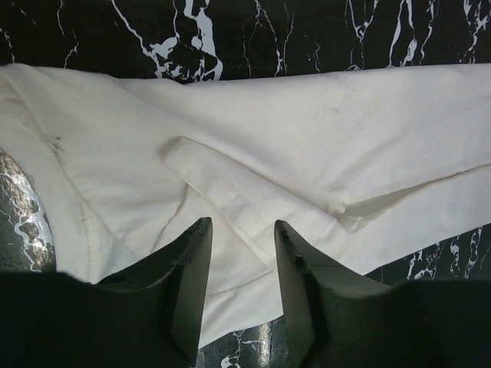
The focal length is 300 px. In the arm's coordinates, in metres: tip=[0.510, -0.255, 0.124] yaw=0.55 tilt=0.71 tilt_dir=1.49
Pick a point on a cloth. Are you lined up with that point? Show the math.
Cloth: pixel (370, 159)
Spot straight below the gripper: (186, 174)
Gap right in the image ≈ 0.203 m
Gap up in the image ≈ -0.006 m, after correcting for the viewing angle (in raw pixels, the point is above the landing spot)
Image right, in the arm's axes = (cos(yaw), sin(yaw)) = (cos(0.55), sin(0.55)) = (0.853, 0.523)
Image up, in the arm's axes = (-sin(yaw), cos(yaw)) = (-0.523, 0.853)
Move = gap right · image right + gap up · image up = 0.203 · (0.853, 0.523) + (-0.006) · (-0.523, 0.853) = (0.176, 0.101) m
Goal = tip + move = (0.510, -0.255) + (0.176, 0.101) = (0.686, -0.154) m
Length of the move = √(0.176² + 0.101²) = 0.203 m
Lined up (within 0.02 m)? 0.203 ≥ 0.02, so no
